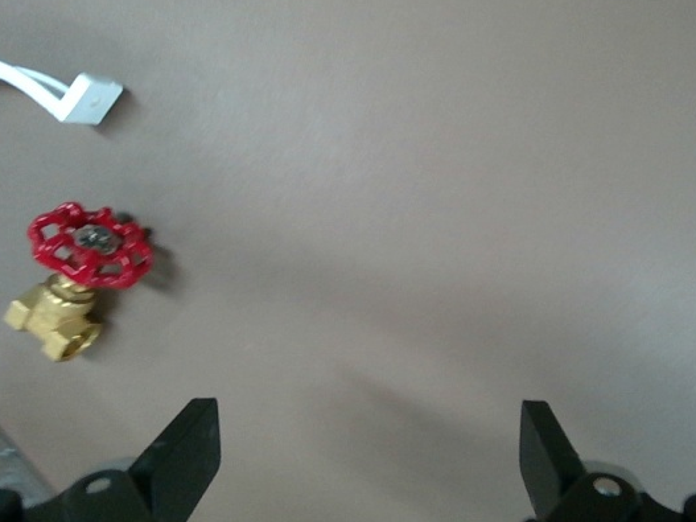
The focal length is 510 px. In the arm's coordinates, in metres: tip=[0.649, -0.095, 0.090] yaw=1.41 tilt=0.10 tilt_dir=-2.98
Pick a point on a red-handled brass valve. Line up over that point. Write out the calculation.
Red-handled brass valve: at (79, 275)
Spot straight below the gripper: (388, 359)
Error right in the picture ≈ -0.129 m
Error up in the picture ≈ 0.048 m
Picture right, in the arm's axes = (cos(yaw), sin(yaw)) = (cos(1.41), sin(1.41)) = (0.160, 0.987)
Picture up, in the arm's axes = (-sin(yaw), cos(yaw)) = (-0.987, 0.160)
Move = error right × picture right + error up × picture up = -0.129 × (0.160, 0.987) + 0.048 × (-0.987, 0.160) = (-0.068, -0.120) m
Target = tip + move = (0.649, -0.095) + (-0.068, -0.120) = (0.581, -0.215) m
Distance to move = √((-0.068)² + (-0.120)²) = 0.138 m
Lined up before moving (within 0.02 m)? 0.138 ≥ 0.02, so no
